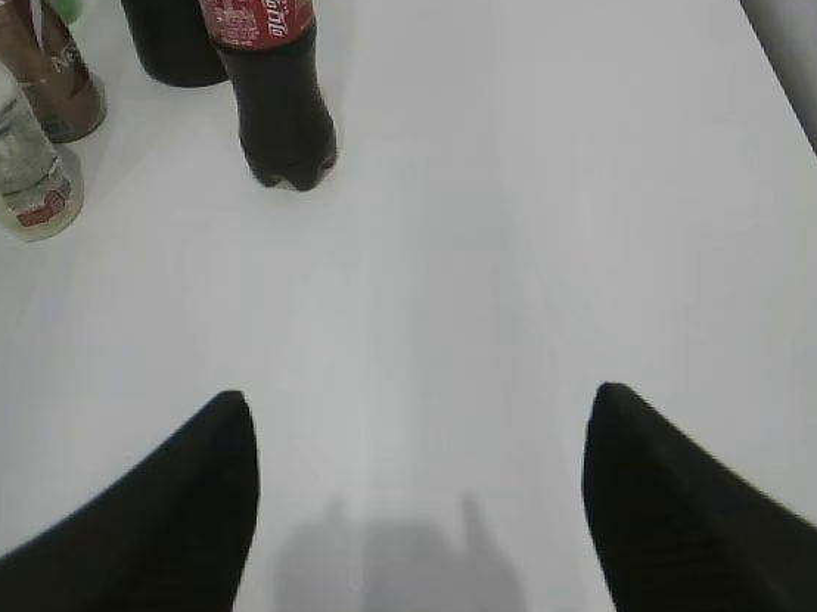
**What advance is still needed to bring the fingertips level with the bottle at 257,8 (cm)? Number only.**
29.8

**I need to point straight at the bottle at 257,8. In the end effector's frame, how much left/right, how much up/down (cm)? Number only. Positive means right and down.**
-7.9, -5.3

